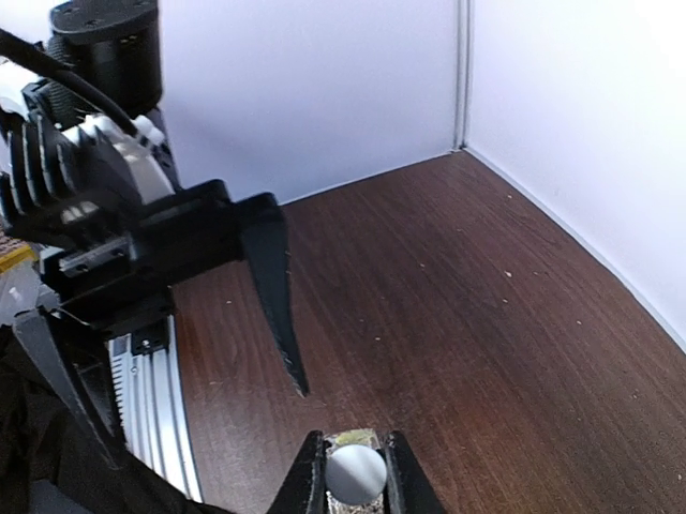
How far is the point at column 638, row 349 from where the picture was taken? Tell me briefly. 41.1 centimetres, roughly.
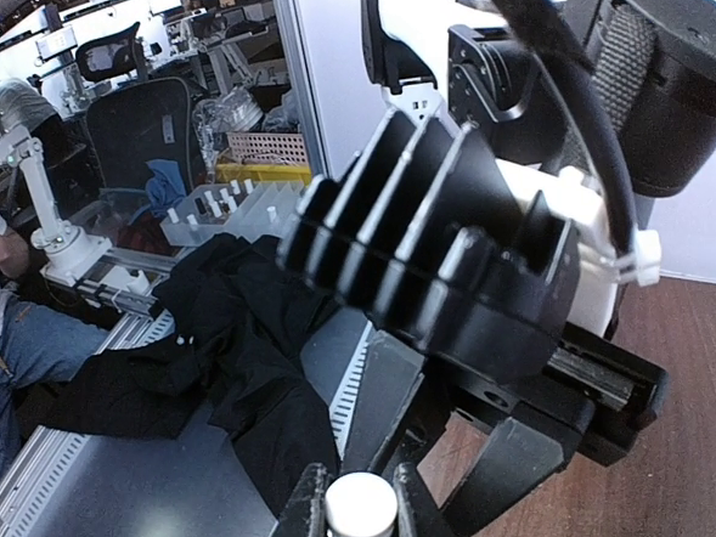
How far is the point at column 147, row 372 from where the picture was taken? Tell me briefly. 54.1 centimetres, roughly.
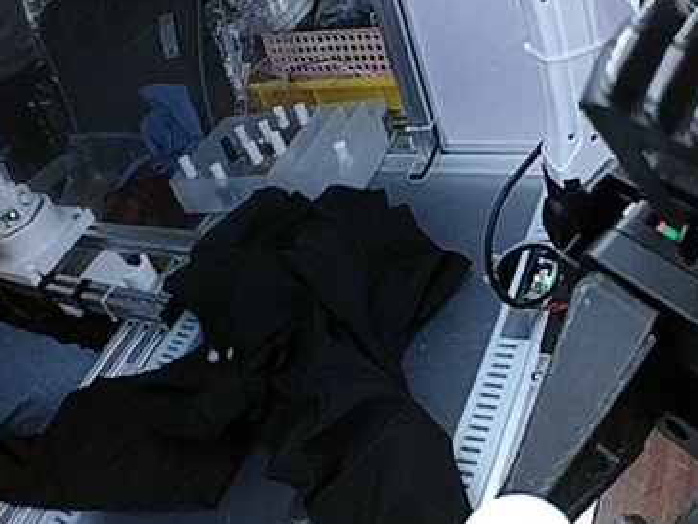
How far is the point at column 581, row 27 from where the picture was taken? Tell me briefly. 40.4 centimetres, roughly.
